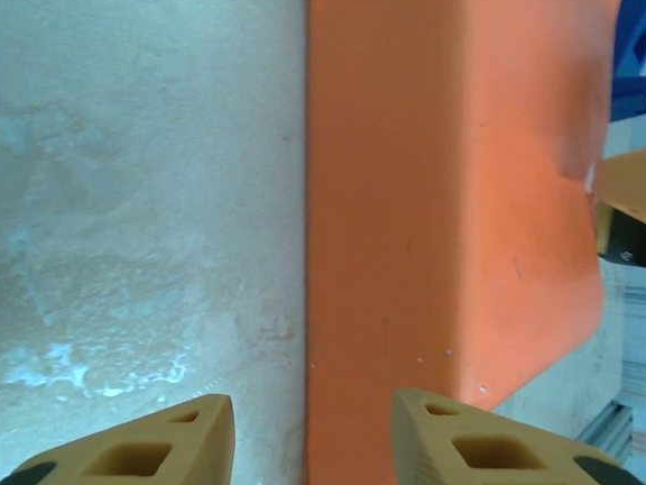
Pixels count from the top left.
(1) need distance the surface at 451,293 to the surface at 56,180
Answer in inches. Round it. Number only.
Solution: 5
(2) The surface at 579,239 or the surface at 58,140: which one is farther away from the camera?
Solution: surface at 579,239
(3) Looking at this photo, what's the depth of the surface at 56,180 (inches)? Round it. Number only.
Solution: 5
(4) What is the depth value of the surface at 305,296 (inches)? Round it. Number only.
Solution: 7
